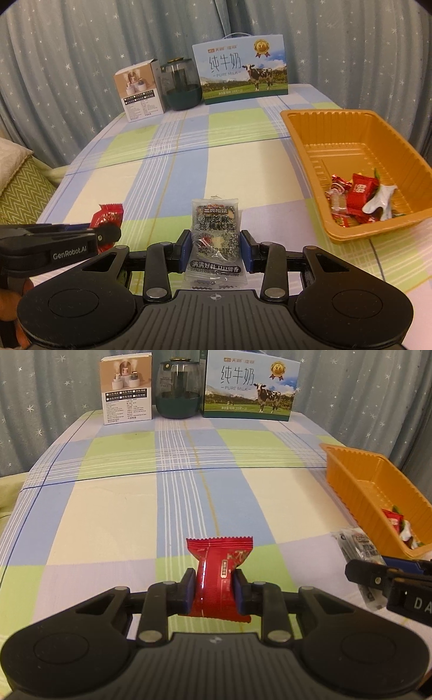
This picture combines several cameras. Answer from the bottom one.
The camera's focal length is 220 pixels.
Input: Depth-wise, the spot at pixel (110, 552) or the checked tablecloth at pixel (118, 510): which comes first?
Output: the spot at pixel (110, 552)
Input: Which one's further back, the spot at pixel (251, 461) or the spot at pixel (182, 502)?
Output: the spot at pixel (251, 461)
Input: As seen in the photo, which lies farther from the camera: the spot at pixel (157, 451) or the spot at pixel (267, 377)?
Output: the spot at pixel (267, 377)
Input: At what distance from the camera does the spot at pixel (168, 409) appear? (Unit: inches) Roughly is fine.
Output: 20 in
Input: How much distance lies between the spot at pixel (267, 377) and the checked tablecloth at pixel (118, 510), point to point? (Unit: inches) Roughly is fine.
Output: 21 in
Input: How far into the scene is the spot at pixel (312, 404), counting from the camera? (Unit: inches) Roughly is fine.
Output: 31 in
Input: I need the actual distance from the spot at pixel (182, 502) to the spot at pixel (312, 404), not the on-screen one. (Unit: inches) Roughly is fine.
Output: 32 in
